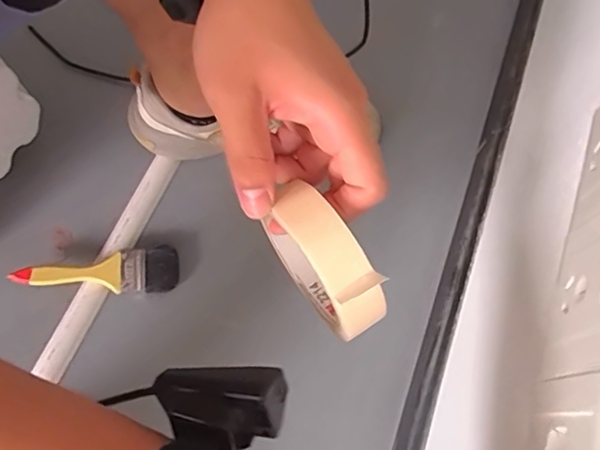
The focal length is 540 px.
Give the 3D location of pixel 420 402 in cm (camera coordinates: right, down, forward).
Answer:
(11.7, 17.2, 52.1)

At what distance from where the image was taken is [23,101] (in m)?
0.621

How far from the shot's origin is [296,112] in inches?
10.58

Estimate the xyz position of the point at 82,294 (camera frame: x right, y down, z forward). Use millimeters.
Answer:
(-243, 78, 600)

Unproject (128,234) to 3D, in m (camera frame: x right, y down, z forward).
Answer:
(-0.198, 0.011, 0.620)

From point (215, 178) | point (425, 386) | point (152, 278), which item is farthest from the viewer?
point (215, 178)

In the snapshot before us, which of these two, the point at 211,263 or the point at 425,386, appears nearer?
the point at 425,386

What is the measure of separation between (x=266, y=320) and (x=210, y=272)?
87 mm

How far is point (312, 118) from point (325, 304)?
0.128 metres

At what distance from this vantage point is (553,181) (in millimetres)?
405

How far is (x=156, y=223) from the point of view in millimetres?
636

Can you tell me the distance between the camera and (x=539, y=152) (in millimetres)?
470

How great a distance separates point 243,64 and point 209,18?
0.029 metres

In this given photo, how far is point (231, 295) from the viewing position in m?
0.634

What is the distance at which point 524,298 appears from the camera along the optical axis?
1.203ft

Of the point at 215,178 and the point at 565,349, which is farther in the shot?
the point at 215,178

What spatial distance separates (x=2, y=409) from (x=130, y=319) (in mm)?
330

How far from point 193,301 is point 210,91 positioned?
0.393 m

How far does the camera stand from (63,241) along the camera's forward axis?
0.637m

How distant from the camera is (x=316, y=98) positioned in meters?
0.259

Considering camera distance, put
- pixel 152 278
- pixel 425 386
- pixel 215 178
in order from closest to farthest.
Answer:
pixel 425 386, pixel 152 278, pixel 215 178

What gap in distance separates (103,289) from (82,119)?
22.7 cm
